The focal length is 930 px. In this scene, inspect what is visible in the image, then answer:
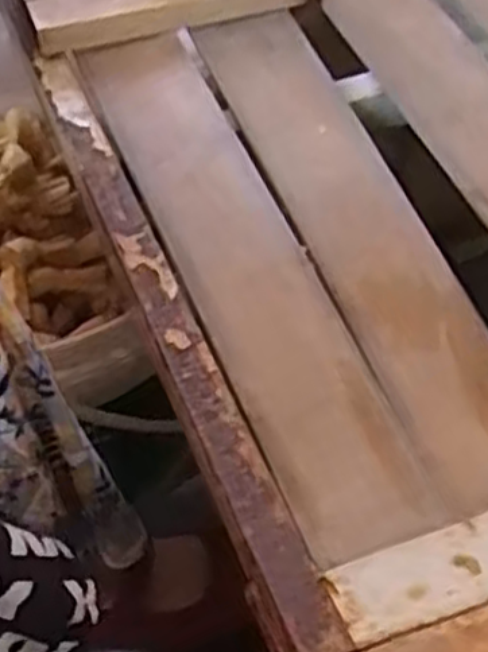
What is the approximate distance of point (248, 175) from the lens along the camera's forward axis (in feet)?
1.573

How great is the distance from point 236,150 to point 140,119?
2.53 inches

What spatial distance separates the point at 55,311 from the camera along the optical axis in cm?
60.3

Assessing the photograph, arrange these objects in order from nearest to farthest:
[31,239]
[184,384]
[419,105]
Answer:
1. [184,384]
2. [419,105]
3. [31,239]

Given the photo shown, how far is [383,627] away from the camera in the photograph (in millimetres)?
339

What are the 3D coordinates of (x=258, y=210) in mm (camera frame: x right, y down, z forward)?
(7, -56, 468)

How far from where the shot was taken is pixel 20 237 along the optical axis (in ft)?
1.930

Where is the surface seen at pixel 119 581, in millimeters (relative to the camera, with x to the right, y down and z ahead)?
(-88, 180, 639)

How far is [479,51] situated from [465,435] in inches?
10.36

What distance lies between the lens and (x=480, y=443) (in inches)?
16.00

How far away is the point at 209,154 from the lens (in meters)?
0.494

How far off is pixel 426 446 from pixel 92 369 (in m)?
0.243

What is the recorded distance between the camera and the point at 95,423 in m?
0.604

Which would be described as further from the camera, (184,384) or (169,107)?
(169,107)

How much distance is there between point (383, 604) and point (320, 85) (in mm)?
306

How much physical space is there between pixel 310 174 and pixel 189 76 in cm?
9.9

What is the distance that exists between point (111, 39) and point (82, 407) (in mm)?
219

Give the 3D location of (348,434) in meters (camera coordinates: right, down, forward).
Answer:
(0.044, 0.047, 0.398)

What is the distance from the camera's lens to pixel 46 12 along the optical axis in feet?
1.786

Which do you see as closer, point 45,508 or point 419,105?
point 45,508

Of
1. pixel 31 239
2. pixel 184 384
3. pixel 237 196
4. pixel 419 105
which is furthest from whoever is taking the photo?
pixel 31 239

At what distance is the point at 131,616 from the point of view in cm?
65.9
